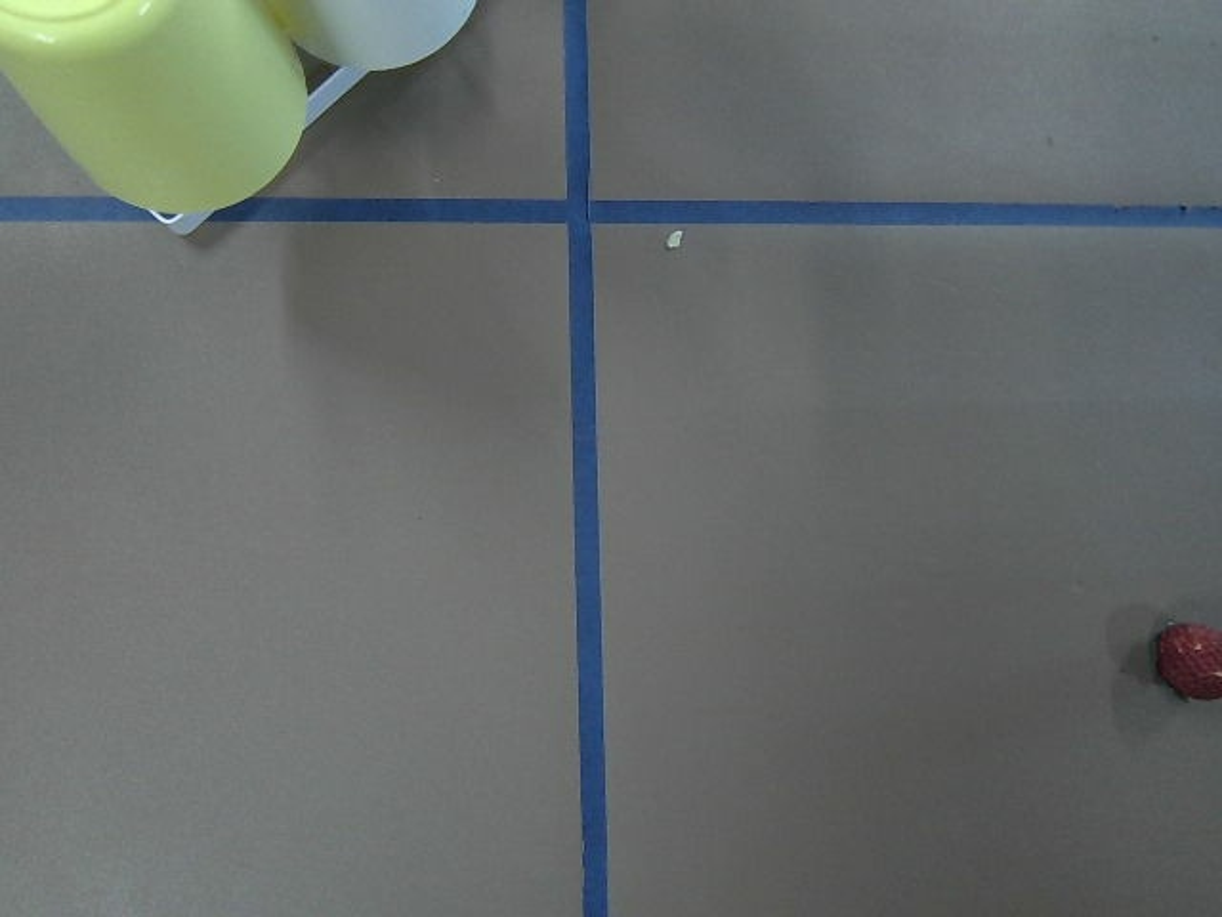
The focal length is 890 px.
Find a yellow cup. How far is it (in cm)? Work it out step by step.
Location: (172, 96)
Edge pixels: (31, 106), (304, 106)
Size in pixels = 304 - 31 = 273 px
Physical size ~ 7.4 cm
Depth = focal length * physical size / size in pixels = 890 * 7.4 / 273 = 24.1 cm
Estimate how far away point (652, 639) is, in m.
0.35
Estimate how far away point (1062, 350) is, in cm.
37.6
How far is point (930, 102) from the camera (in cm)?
37.8
